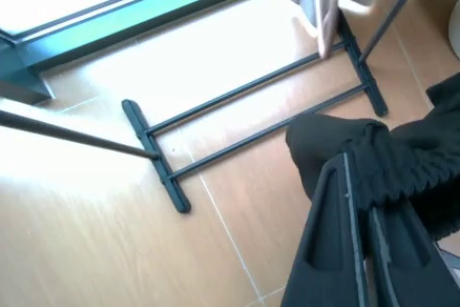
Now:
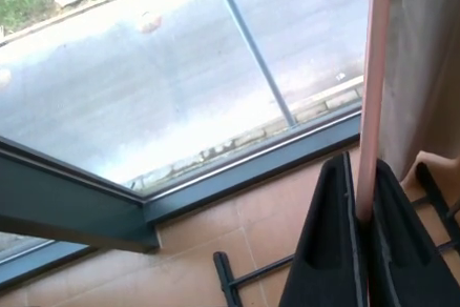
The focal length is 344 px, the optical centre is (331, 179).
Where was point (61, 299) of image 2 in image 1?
out of view
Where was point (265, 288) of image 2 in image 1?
[184, 134]
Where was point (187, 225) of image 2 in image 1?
[82, 72]
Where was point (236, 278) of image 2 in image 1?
[152, 125]
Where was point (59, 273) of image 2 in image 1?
out of view
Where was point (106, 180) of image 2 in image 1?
out of view
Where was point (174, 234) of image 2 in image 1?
[67, 84]
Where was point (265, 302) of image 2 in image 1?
[186, 147]
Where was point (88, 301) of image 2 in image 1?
out of view
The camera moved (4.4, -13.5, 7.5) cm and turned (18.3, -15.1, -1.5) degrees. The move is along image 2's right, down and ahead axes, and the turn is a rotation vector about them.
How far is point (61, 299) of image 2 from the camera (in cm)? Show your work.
In image 1: out of view, so can't triangulate
Depth: about 117.0 cm
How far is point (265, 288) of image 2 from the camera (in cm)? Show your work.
In image 1: (184, 134)
Lens distortion: small
With the camera's turn undone = (184, 134) rotated by (-18.3, 15.1, 1.5) degrees = (282, 242)
Parallax in y = 242 - 288 = -46 px
Pixels from centre = 242 - 179 = 63 px
Depth = (focal length * move down - pixels from centre * move ahead) / parallax = (344 * (-13.5) - 63 * 7.5) / (-46) = (-4644 - 472.5) / (-46) = -5116.5 / (-46) = 111.2 cm
